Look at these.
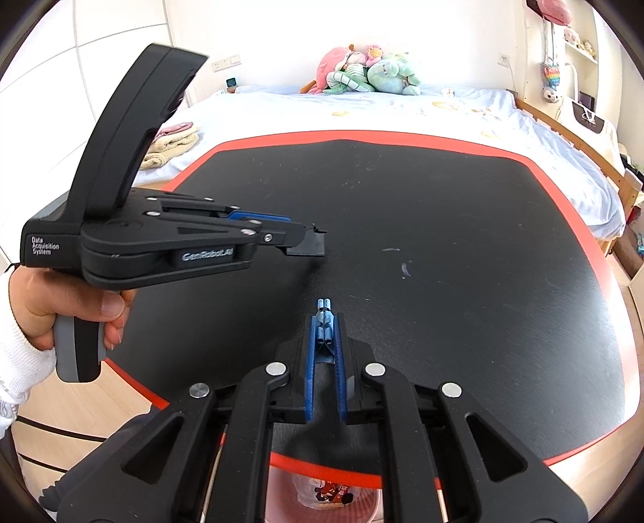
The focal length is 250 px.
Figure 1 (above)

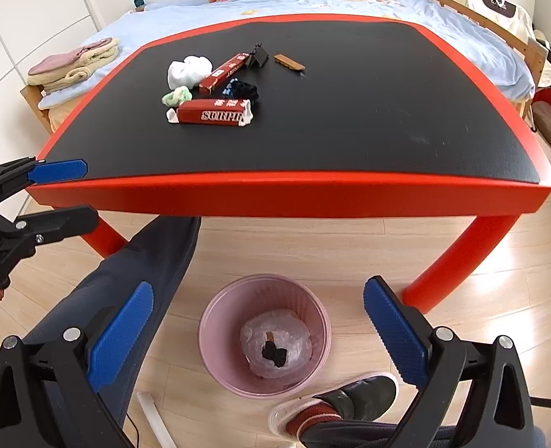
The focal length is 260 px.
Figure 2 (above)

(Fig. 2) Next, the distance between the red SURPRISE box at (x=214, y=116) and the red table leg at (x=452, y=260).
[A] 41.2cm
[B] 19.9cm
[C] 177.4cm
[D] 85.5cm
A
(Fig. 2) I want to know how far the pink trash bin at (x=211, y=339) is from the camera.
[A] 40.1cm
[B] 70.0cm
A
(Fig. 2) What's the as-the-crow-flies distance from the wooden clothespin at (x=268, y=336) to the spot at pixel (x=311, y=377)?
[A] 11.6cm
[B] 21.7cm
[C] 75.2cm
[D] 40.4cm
B
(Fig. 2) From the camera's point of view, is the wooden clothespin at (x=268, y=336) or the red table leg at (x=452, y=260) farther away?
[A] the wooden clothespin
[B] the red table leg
A
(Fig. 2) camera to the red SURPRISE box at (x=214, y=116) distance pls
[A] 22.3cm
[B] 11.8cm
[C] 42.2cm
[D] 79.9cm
A
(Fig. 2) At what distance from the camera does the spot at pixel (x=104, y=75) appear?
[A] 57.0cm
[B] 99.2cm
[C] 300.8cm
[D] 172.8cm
A
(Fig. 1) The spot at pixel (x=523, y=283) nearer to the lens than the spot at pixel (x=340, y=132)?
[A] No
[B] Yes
B
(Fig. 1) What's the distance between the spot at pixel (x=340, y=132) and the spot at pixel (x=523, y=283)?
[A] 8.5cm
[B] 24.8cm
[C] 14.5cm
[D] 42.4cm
D
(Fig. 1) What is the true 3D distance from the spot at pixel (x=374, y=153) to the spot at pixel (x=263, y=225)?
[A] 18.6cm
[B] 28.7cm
B
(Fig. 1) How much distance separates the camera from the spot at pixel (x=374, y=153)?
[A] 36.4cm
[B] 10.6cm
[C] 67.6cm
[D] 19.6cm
A
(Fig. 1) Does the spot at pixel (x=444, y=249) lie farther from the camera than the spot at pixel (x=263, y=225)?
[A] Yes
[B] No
A
